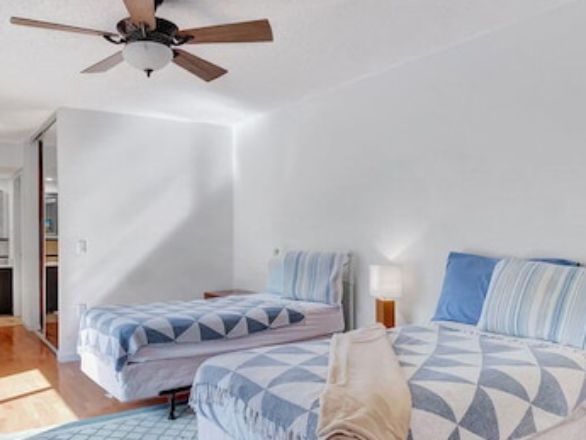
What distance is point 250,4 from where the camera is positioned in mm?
2901

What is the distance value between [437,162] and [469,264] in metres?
0.83

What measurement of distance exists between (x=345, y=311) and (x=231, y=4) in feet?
9.18

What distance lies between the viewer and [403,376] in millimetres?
2023

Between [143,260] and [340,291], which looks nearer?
[340,291]

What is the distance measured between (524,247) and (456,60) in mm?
1394

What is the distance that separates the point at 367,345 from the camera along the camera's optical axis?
239 cm

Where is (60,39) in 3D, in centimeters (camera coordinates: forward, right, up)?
(328, -156, 120)

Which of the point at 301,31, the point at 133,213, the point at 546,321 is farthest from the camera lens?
the point at 133,213

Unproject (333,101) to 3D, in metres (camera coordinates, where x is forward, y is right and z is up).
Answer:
(4.71, 0.35, 1.08)

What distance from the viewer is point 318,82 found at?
4483mm

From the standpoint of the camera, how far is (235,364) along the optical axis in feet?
7.51

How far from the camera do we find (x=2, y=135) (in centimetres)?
615

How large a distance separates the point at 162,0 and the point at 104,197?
9.36 feet

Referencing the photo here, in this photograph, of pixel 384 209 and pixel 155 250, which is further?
pixel 155 250

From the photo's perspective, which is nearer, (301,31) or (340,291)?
(301,31)

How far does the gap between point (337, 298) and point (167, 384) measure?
5.44 ft

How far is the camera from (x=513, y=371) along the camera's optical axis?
2237 mm

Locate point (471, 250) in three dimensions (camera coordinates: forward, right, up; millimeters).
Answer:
(3589, 1210, -218)

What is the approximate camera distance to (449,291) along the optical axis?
3.43m

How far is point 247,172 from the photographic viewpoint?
230 inches

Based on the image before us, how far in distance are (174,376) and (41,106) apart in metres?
3.17

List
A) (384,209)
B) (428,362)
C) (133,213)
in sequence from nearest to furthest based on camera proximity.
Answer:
(428,362), (384,209), (133,213)
